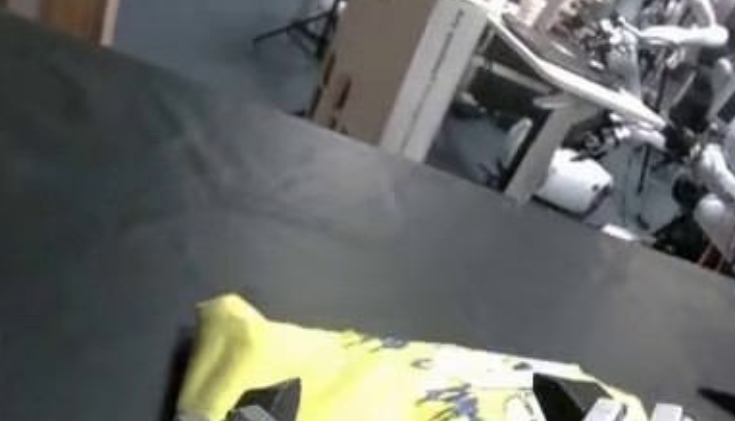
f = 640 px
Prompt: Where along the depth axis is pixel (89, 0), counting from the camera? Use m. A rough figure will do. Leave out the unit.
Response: 1.09

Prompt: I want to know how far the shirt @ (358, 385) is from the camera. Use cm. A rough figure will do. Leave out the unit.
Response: 32

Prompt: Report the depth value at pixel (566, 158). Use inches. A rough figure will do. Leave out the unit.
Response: 116

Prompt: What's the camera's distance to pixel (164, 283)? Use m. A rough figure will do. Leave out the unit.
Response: 0.38

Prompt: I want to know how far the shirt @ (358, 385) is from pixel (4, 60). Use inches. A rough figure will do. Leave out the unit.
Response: 16

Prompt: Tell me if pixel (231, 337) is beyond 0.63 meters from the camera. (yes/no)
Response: No.

